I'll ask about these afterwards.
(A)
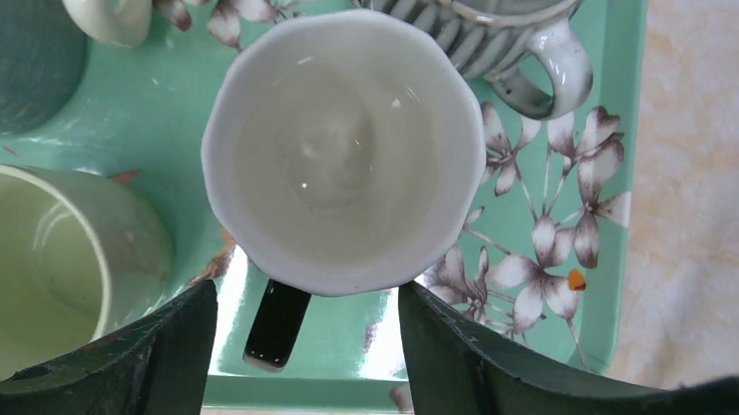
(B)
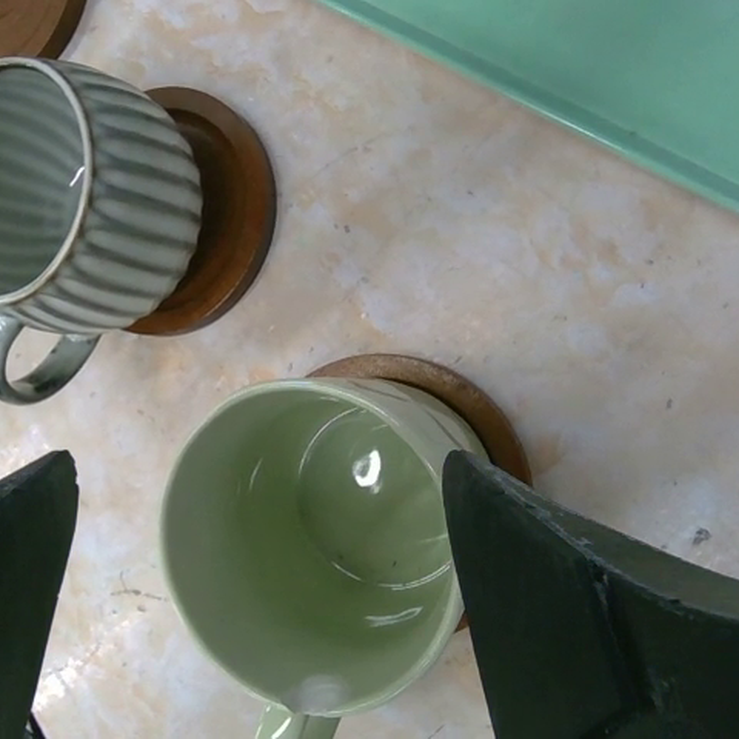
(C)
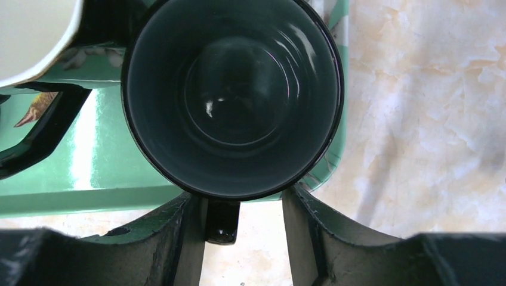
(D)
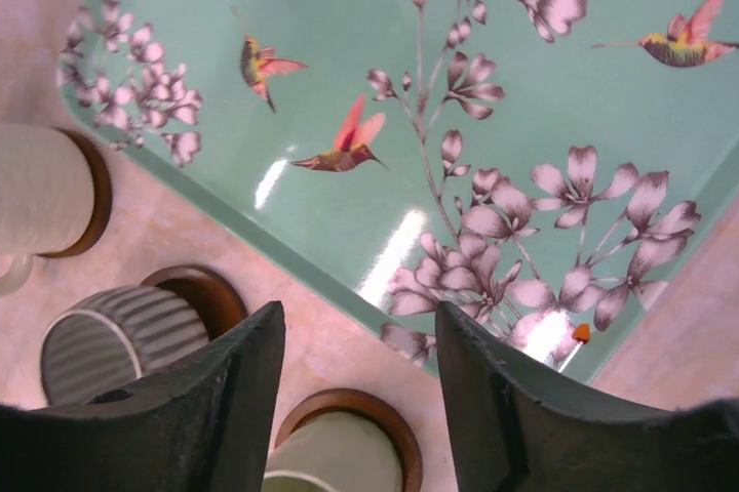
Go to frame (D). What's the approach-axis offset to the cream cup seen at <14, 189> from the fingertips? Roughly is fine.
5 inches
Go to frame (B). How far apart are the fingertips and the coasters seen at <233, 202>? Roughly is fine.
6 inches
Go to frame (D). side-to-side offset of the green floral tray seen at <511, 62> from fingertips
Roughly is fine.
4 inches to the right
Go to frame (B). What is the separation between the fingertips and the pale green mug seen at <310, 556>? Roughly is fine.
4 inches
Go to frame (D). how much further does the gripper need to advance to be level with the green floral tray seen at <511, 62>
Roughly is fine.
7 inches
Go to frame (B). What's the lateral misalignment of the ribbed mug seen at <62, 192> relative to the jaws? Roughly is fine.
4 inches to the left
